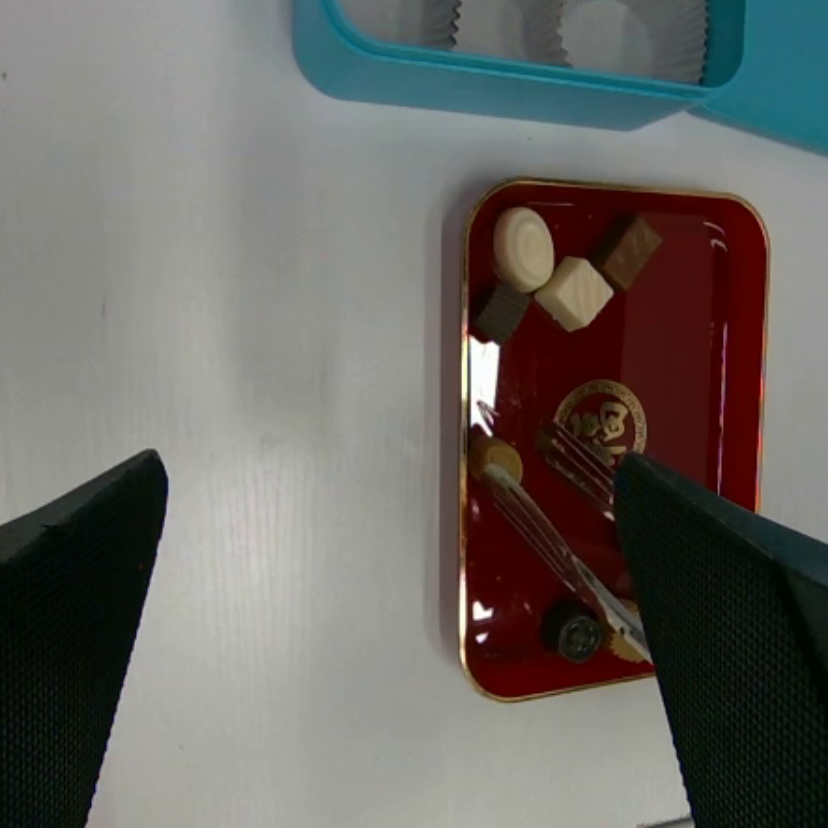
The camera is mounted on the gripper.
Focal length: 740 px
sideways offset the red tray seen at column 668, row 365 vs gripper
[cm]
13.8 centimetres to the right

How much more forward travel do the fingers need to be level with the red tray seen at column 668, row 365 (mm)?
163 millimetres

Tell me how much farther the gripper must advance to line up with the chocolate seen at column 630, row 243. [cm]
18.7 centimetres

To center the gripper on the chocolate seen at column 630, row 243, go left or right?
Right

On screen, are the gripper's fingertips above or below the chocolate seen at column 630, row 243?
Below

